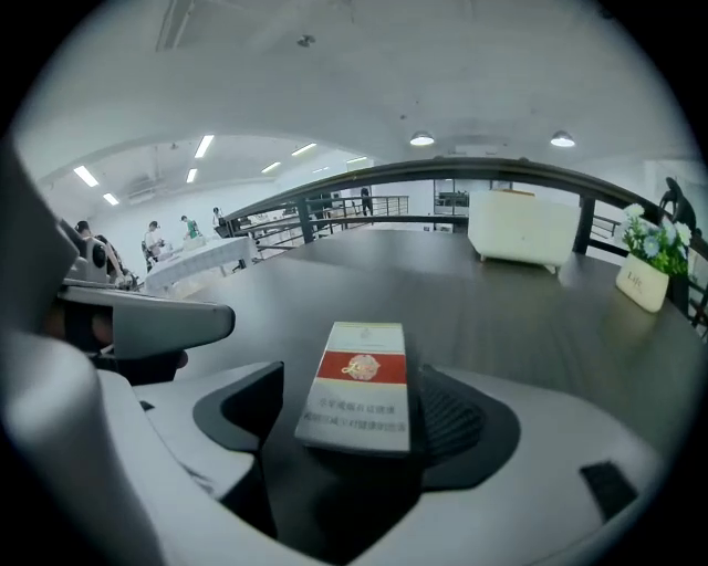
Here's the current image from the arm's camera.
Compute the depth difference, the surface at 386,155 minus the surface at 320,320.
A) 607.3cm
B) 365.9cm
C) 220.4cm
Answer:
B
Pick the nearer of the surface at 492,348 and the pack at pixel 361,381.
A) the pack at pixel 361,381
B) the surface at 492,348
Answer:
A
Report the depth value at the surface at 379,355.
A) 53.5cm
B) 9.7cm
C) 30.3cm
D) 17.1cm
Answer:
B
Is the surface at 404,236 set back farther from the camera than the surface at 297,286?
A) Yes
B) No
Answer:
A
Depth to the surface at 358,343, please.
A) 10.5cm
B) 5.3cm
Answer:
A
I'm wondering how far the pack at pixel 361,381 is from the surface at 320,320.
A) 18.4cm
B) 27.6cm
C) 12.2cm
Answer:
C
